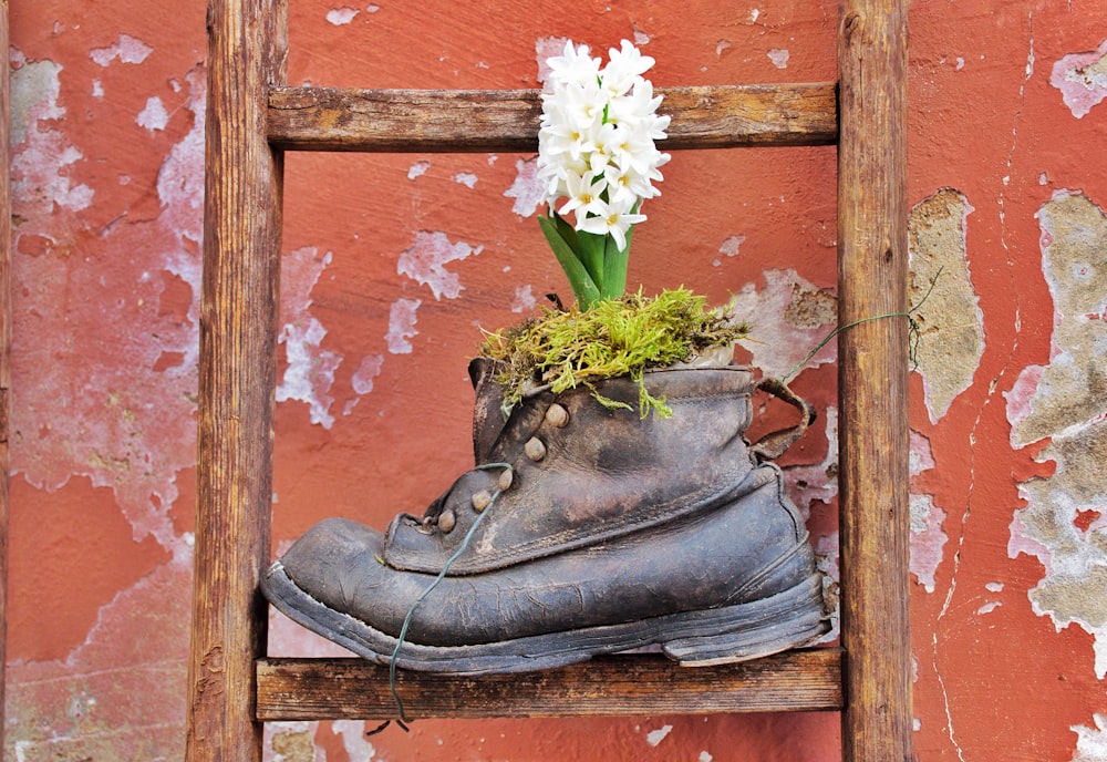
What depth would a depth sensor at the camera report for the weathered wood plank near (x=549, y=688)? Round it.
77 centimeters
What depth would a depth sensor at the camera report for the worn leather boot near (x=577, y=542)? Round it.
75 centimeters
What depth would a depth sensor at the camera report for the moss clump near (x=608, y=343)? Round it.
74 centimeters
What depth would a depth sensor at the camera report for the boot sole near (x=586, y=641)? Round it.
74 centimeters
